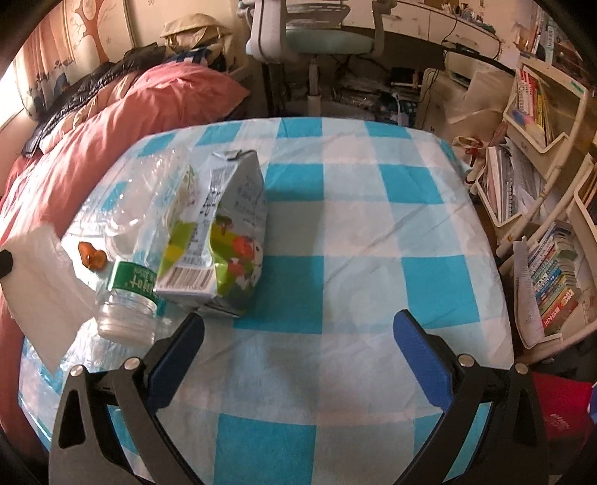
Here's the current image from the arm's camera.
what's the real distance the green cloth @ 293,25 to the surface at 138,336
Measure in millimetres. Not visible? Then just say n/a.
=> n/a
In this picture, how far from the camera is the flattened drink carton, in millimetres? Not visible? Then just say n/a.
=> The depth is 130 millimeters.
Give the pixel coordinates of the blue-and-white checked cloth. Not visible? Then just say n/a.
=> 355,232
